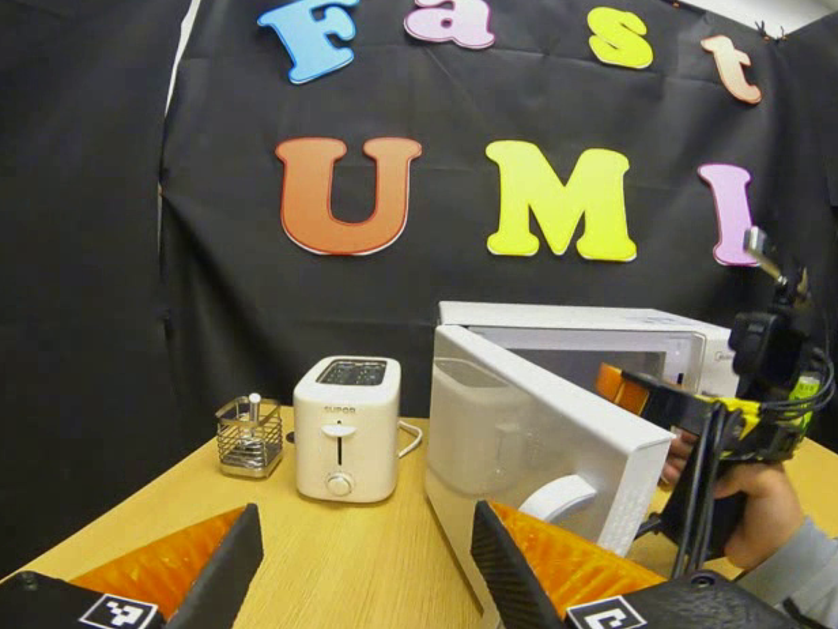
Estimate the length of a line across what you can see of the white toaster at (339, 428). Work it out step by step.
Actual span ≈ 11.6 cm
Edge pixels: (294, 428), (396, 428)
Apparent span = 396 - 294 = 102 px
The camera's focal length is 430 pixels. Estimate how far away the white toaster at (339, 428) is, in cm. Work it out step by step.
Distance from the camera = focal length × actual span / apparent span = 430 × 11.6 / 102 = 48.9 cm
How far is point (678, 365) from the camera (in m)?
0.463
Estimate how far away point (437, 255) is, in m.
0.899
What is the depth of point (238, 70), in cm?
88.4
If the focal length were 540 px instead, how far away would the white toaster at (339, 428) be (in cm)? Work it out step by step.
Distance from the camera = focal length × actual span / apparent span = 540 × 11.6 / 102 = 61.4 cm
